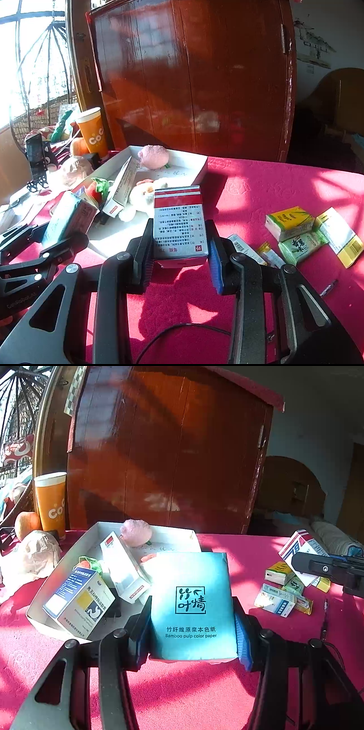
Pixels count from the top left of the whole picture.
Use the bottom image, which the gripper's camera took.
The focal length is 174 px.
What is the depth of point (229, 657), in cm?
8.2
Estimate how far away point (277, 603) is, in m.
0.263
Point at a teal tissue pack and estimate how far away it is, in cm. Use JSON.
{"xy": [192, 603], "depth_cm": 9.7}
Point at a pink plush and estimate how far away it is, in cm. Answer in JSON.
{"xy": [136, 532], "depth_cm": 36.1}
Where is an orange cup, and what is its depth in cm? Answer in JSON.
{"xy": [51, 501], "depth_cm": 27.8}
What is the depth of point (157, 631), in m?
0.087
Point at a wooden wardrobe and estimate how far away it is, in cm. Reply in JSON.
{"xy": [167, 456], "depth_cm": 38.2}
